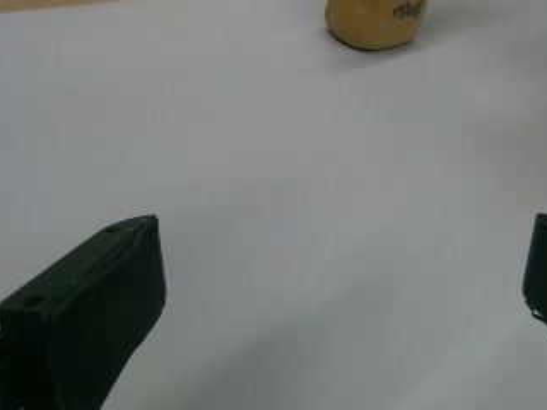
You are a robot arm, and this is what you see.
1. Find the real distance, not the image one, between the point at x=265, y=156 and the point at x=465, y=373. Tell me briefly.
Looks like 14.1 cm.
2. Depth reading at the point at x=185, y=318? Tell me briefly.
Maybe 14.5 cm.
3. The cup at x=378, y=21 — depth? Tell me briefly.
I'd say 28.2 cm.
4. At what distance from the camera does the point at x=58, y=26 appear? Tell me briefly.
The point at x=58, y=26 sits about 30.2 cm away.
